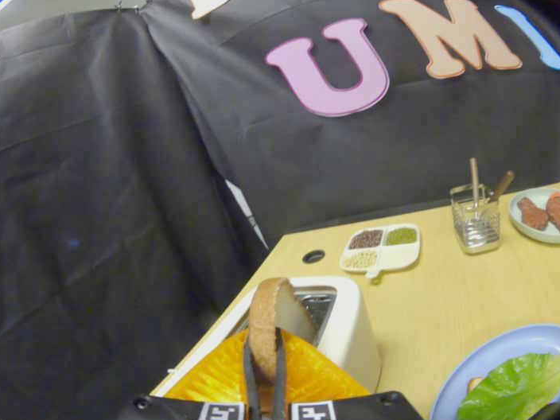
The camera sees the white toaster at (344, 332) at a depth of 164mm.
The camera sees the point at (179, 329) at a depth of 610mm.
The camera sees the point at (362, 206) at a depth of 808mm.
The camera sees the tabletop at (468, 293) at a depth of 312mm.
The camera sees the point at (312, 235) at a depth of 791mm.
